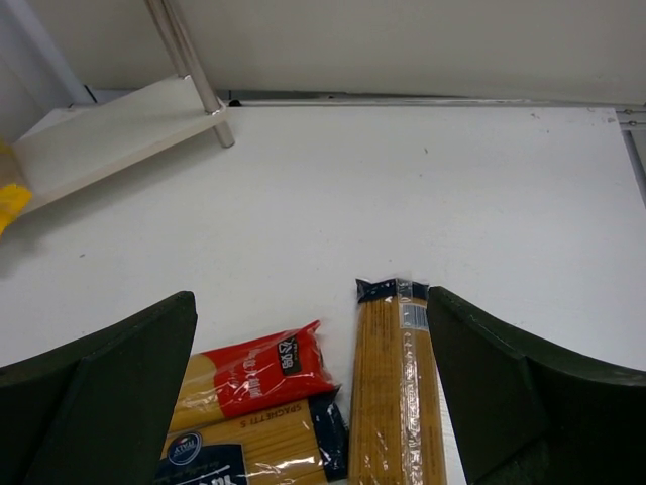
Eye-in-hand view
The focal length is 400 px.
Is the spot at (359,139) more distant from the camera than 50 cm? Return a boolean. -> true
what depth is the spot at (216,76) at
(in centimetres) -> ~81 cm
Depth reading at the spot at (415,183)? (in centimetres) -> ~55 cm
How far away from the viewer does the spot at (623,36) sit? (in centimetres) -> ~54 cm
